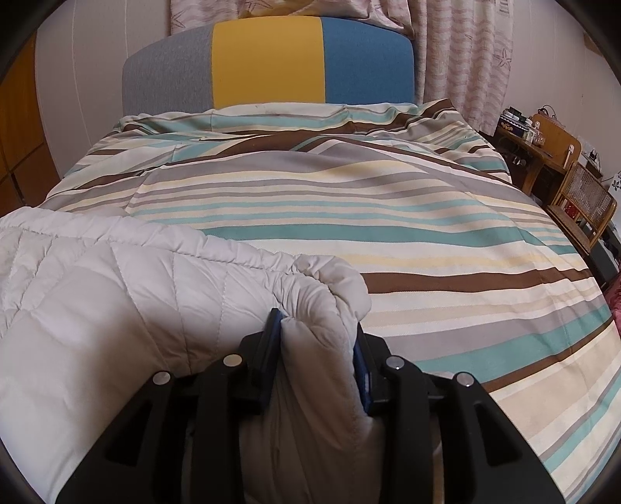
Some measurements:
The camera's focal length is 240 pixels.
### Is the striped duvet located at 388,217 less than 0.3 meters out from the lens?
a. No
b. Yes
b

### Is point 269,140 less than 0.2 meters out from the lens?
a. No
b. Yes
a

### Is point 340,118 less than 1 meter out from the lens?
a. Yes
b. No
a

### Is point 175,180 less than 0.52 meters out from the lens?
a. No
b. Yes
b

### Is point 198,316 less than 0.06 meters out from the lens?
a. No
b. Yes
a

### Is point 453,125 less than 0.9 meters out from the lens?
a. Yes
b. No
a

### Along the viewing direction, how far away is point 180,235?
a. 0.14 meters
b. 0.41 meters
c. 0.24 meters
a

